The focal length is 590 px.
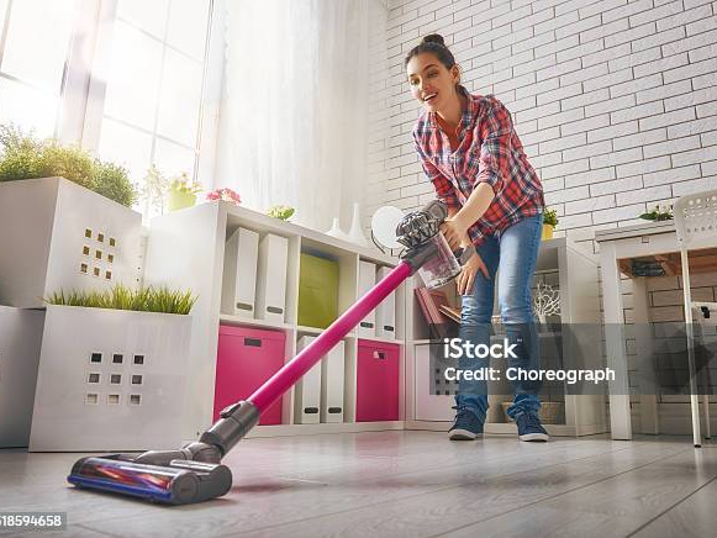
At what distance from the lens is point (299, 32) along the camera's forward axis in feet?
10.7

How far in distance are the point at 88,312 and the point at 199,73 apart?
199 cm

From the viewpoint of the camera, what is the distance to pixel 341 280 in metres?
2.69

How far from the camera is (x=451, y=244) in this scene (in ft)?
4.11

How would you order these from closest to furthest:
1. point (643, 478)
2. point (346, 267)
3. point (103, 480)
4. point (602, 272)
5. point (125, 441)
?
1. point (103, 480)
2. point (643, 478)
3. point (125, 441)
4. point (602, 272)
5. point (346, 267)

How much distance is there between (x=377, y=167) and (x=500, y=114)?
1.91m

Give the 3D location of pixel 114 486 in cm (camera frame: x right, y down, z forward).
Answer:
(-31, 28, 76)

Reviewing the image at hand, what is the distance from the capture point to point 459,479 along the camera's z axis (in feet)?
3.33

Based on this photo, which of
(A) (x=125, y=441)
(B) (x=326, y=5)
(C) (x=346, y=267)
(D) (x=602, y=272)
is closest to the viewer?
(A) (x=125, y=441)

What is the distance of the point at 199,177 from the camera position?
2908 mm

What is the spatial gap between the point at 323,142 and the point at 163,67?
0.91m

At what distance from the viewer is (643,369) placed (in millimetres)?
2733

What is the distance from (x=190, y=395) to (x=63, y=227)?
681mm

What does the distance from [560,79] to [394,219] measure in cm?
115

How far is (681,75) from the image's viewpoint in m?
2.78

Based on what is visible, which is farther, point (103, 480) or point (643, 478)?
point (643, 478)

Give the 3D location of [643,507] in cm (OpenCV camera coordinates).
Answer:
(36, 30, 75)

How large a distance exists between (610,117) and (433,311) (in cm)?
131

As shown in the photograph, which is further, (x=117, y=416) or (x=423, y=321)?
(x=423, y=321)

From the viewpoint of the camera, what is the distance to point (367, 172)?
12.2ft

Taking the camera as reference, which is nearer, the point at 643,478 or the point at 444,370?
the point at 643,478

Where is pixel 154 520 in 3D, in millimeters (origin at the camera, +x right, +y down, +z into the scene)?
(-219, 270, 637)

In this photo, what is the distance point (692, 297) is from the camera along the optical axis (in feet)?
8.48
